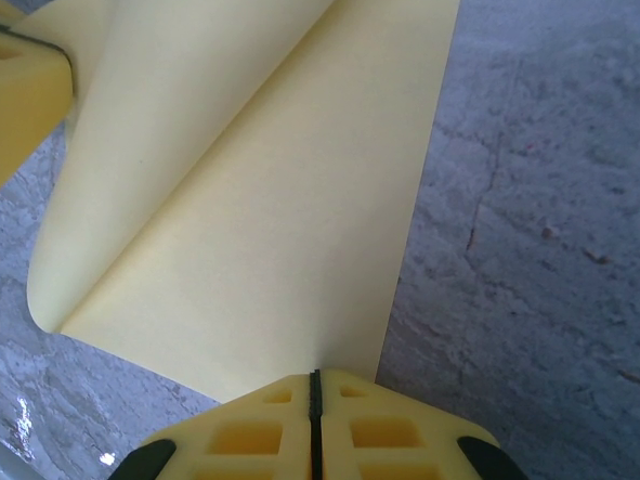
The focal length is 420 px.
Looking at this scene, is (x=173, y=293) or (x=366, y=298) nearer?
(x=366, y=298)

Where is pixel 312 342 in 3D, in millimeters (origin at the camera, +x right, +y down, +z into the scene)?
(-2, 23, 93)

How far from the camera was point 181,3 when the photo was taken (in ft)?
0.235

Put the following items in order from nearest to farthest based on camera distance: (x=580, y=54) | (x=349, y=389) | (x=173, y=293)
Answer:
1. (x=580, y=54)
2. (x=349, y=389)
3. (x=173, y=293)

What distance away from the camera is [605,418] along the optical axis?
0.235ft

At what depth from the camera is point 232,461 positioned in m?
0.059

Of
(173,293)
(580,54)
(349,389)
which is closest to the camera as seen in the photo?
(580,54)

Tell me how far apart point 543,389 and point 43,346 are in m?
0.152

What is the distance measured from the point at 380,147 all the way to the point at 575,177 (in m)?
0.031

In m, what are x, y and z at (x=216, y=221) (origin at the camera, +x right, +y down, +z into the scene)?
(-0.023, -0.004, 0.095)

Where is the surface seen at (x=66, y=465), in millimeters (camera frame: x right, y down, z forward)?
(-96, 85, 158)

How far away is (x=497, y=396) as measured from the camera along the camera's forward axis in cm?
7.9

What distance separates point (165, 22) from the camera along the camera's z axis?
7.4cm

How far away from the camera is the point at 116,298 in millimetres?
117

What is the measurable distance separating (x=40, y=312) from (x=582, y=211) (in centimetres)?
14.2

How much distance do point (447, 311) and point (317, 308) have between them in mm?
27

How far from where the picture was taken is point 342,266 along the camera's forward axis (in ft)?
0.280

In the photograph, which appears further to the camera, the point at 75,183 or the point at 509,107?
the point at 75,183

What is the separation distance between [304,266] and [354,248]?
12 millimetres

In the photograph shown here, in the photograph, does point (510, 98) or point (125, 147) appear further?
point (125, 147)

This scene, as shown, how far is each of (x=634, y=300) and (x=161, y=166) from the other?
0.090 m

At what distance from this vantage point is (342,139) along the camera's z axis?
78 millimetres

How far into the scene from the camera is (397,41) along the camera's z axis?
0.231ft
